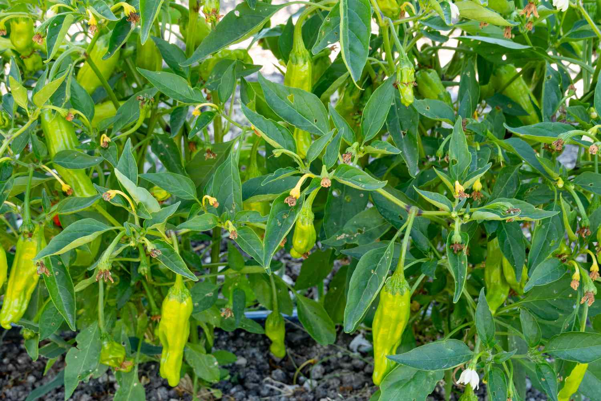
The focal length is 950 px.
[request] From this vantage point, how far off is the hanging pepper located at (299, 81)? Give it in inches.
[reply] I'd say 31.3 inches.
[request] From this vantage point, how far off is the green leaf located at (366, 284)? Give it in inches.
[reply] I'd say 28.7 inches.
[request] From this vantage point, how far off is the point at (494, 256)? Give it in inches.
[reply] I'd say 33.7 inches.
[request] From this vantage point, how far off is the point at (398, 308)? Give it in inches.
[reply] I'd say 30.0 inches.
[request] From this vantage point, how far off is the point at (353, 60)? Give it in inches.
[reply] I'd say 26.5 inches.
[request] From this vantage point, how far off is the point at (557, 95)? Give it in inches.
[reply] I'd say 33.3 inches.
